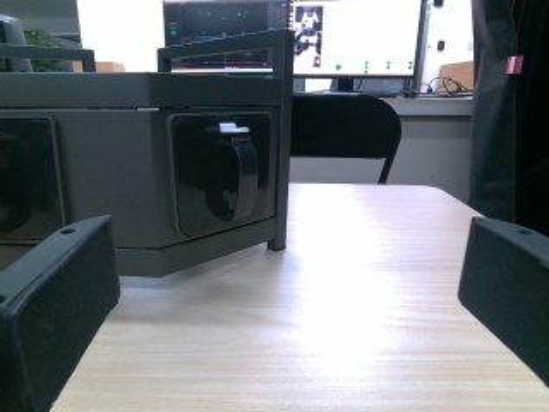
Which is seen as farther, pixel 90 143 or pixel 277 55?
pixel 277 55

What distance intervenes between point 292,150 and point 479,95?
2.438ft

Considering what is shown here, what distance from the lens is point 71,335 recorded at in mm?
71

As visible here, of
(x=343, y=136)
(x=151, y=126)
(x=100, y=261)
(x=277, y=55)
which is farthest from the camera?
(x=343, y=136)

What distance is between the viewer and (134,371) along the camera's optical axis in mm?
146

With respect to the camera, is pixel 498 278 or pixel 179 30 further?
pixel 179 30

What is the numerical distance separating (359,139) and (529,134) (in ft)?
2.130

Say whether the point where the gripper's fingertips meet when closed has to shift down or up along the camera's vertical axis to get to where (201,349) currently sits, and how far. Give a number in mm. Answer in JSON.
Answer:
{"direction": "down", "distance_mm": 56}

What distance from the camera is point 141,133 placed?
179 millimetres

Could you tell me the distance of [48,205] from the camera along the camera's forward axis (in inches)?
7.50

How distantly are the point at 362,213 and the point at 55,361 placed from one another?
314 mm

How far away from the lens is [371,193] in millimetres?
430

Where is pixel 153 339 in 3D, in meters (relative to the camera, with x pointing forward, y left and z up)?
(0.166, 0.055, -0.060)

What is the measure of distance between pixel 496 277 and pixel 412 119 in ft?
5.373

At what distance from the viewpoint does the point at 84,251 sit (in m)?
0.078

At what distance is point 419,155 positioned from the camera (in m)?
1.620

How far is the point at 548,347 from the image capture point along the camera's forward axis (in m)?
0.075

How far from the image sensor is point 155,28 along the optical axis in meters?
3.374

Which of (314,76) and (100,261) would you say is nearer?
(100,261)

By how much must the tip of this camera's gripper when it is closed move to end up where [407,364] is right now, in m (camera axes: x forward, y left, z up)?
(0.045, -0.052, -0.059)

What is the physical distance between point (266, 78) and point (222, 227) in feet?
0.306

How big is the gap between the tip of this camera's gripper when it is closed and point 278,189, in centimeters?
13.8

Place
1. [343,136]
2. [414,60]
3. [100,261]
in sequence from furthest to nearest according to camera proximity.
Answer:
[414,60] > [343,136] > [100,261]

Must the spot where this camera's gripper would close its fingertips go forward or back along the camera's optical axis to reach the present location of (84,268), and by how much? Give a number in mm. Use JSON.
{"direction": "back", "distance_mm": 35}

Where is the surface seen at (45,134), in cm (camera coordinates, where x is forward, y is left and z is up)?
(18.0, 11.5, 3.6)

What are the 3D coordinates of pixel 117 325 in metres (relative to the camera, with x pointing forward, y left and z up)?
(0.175, 0.076, -0.057)

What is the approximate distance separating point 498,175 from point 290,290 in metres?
1.300
